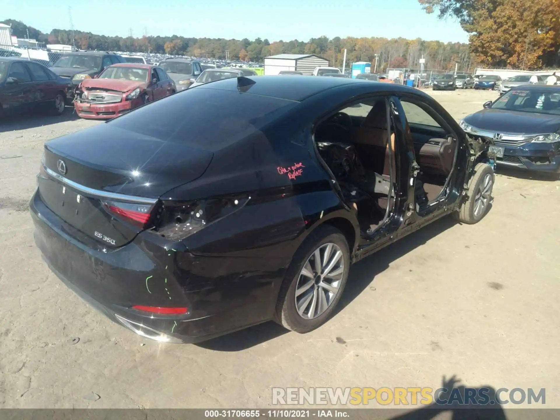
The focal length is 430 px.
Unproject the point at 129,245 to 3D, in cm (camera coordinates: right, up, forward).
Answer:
(-80, -19, 231)

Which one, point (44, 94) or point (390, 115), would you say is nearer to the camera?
point (390, 115)

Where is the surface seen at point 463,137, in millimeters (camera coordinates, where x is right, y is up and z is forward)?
(2031, 803, 4812)

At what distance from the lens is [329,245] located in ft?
10.0

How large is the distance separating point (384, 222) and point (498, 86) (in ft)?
124

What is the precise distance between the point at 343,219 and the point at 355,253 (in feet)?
1.27

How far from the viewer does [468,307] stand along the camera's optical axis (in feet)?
11.9

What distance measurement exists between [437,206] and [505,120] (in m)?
4.71

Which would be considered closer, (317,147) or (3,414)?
(3,414)

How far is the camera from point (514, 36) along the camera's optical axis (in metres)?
47.2

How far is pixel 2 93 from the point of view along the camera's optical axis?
10.0m

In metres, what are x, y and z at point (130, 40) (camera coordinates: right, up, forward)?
(-26.17, 29.65, 76.19)

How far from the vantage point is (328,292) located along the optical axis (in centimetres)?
322

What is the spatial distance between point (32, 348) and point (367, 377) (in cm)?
218

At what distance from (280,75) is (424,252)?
2365 millimetres

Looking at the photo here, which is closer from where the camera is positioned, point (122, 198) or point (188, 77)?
point (122, 198)

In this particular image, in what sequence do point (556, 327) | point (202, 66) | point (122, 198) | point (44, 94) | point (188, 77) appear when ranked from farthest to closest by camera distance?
point (202, 66) > point (188, 77) > point (44, 94) > point (556, 327) > point (122, 198)

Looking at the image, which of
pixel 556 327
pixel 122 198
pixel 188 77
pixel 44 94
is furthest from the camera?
pixel 188 77

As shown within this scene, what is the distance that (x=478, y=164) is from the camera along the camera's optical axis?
5.34m

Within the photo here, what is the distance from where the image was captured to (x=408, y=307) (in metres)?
3.57

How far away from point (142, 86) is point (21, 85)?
112 inches

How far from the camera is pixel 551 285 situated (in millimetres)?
4039

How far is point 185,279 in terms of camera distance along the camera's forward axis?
7.38 ft
